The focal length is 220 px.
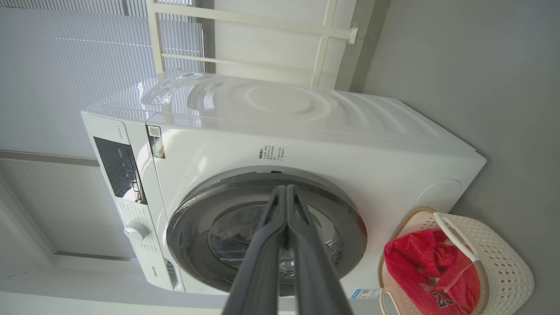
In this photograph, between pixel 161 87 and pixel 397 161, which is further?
pixel 161 87

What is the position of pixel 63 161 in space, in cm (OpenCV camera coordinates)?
(-129.1, 2.7, 122.6)

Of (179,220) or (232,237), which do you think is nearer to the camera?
(179,220)

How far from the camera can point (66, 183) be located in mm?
1308

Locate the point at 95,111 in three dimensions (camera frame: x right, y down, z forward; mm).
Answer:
(-338, -84, 382)

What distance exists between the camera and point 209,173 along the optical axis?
436 mm

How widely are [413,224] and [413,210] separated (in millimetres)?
40

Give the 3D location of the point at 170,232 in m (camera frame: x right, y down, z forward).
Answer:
(-0.231, 0.163, 0.451)

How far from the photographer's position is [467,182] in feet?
1.416

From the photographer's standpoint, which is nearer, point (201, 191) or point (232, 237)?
point (201, 191)

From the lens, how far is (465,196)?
484 millimetres

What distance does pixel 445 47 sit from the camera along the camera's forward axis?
1.907ft

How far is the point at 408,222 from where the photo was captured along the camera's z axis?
0.485 m

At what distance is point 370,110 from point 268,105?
27.6 centimetres

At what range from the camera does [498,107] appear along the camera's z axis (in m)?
0.433

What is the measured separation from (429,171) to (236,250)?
0.494 meters

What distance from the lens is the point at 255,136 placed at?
15.33 inches

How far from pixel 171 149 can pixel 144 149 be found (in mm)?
53

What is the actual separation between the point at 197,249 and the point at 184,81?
0.458m

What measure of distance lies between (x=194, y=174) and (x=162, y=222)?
0.172 meters

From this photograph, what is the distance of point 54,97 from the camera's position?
106.2 centimetres
